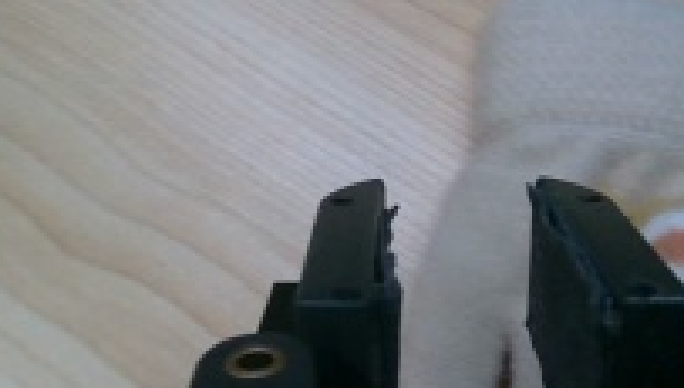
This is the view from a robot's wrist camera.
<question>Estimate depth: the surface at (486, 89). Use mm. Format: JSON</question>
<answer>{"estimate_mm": 201}</answer>
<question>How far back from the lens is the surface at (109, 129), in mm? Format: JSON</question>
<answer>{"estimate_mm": 203}</answer>
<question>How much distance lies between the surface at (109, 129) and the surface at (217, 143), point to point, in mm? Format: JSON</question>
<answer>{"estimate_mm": 30}</answer>
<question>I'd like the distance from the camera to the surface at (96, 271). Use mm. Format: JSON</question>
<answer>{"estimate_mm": 184}</answer>
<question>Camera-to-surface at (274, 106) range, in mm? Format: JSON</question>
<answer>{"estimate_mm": 205}</answer>
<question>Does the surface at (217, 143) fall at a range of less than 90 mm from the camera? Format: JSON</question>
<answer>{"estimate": false}</answer>
